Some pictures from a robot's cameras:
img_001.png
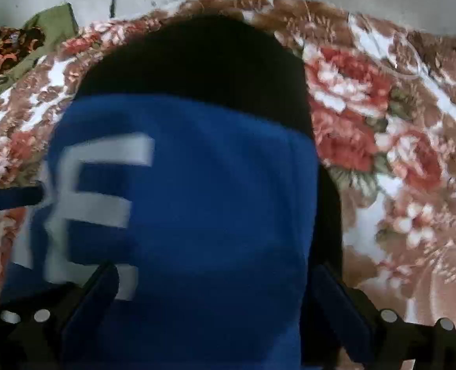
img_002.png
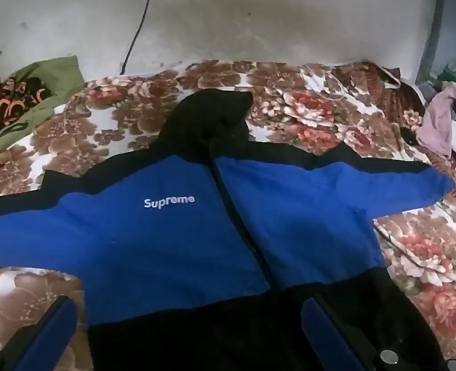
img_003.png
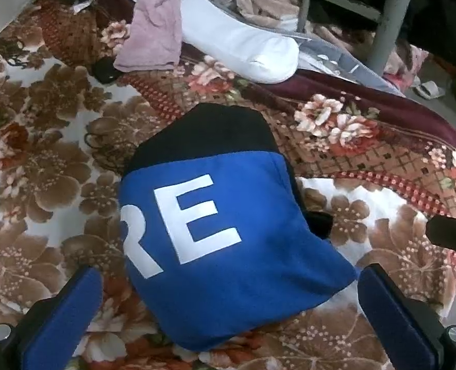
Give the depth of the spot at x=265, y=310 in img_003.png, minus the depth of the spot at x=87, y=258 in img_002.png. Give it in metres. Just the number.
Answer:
-0.079
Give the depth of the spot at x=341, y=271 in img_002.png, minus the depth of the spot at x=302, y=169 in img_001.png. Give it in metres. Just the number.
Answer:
0.278
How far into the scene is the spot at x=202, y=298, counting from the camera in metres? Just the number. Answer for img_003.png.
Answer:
0.325
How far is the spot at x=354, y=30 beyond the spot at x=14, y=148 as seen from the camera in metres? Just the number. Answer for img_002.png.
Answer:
0.297
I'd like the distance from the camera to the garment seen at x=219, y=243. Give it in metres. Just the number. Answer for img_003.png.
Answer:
0.357
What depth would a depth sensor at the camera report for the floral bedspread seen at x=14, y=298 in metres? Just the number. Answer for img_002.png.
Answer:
0.331
